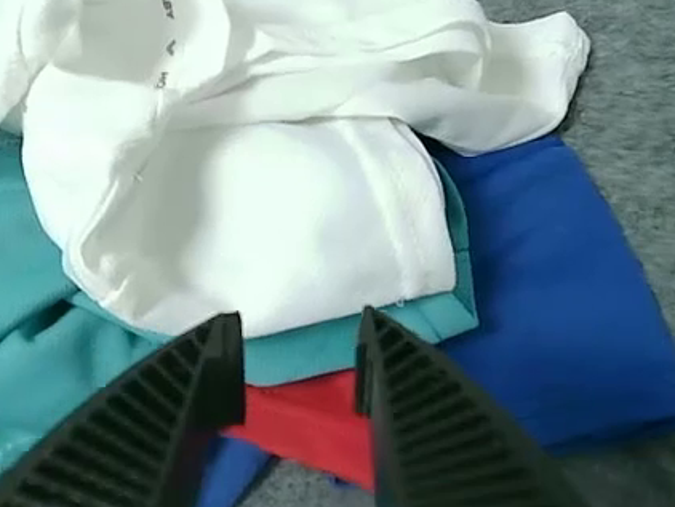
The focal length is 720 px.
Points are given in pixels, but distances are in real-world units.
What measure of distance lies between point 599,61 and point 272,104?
0.470 ft

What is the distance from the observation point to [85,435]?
0.316ft

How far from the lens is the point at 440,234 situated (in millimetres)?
206

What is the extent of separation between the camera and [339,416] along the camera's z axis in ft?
0.700

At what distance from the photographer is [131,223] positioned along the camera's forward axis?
0.606ft

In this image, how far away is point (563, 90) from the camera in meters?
0.274

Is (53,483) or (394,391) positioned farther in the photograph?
(394,391)

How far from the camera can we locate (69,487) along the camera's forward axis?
88 mm

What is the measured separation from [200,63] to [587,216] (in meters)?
0.135

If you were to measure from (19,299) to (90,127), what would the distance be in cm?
5.0

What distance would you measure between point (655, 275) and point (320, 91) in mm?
119

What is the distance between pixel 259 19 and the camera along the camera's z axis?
0.774 feet

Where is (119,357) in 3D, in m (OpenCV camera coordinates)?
(-0.060, 0.029, 0.197)

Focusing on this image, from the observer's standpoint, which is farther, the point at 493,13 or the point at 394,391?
the point at 493,13

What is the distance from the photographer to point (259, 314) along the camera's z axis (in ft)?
0.629

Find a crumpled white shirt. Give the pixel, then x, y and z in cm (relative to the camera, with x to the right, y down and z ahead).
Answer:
(253,143), at (-2.5, -3.3, 21.4)

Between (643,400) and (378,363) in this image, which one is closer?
(378,363)

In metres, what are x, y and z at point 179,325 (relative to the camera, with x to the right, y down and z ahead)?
(-0.041, 0.019, 0.186)
